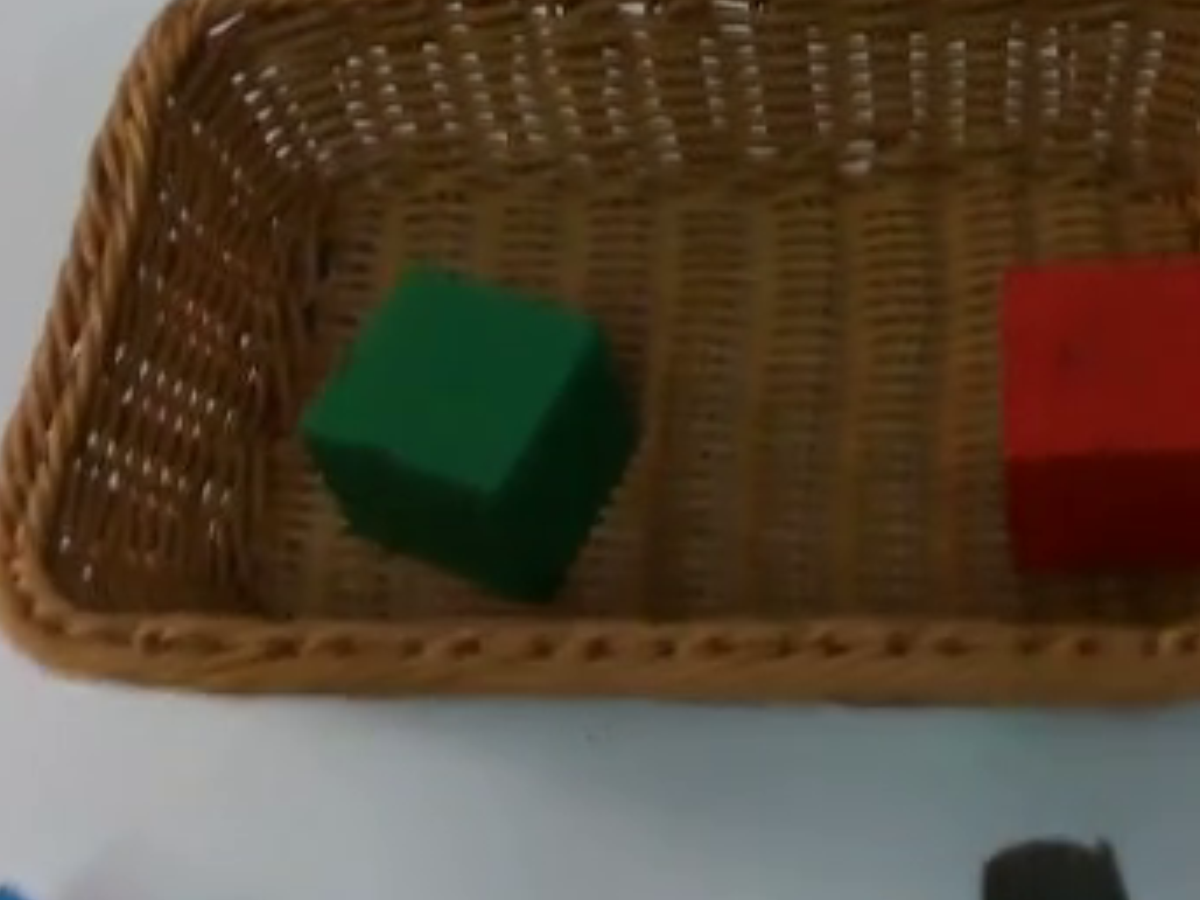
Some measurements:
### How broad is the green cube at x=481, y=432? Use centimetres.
6.8 centimeters

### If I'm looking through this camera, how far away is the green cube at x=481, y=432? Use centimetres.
45.2 centimeters

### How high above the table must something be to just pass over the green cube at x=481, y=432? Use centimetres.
6.3 centimeters

